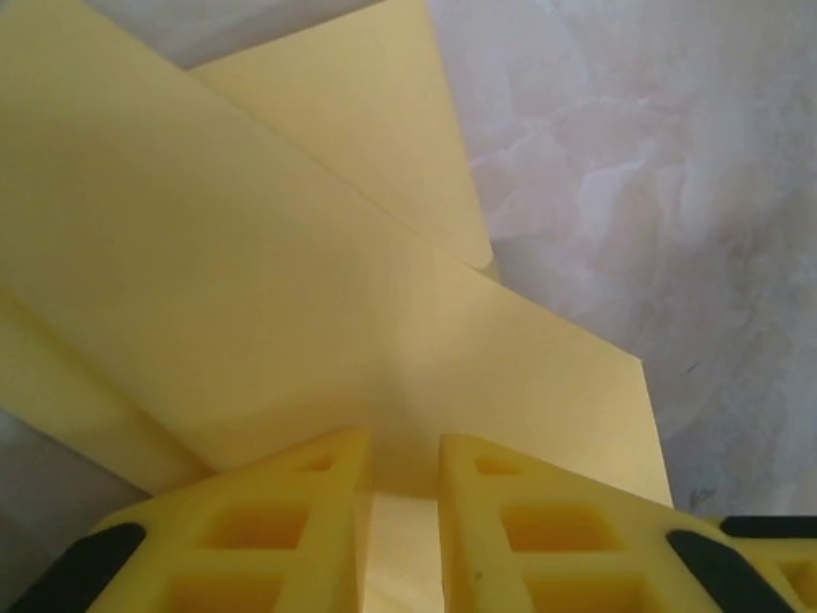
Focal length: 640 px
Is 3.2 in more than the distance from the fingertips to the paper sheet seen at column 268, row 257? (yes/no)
yes

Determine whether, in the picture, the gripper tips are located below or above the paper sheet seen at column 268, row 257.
below

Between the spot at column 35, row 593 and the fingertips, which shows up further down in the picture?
the spot at column 35, row 593

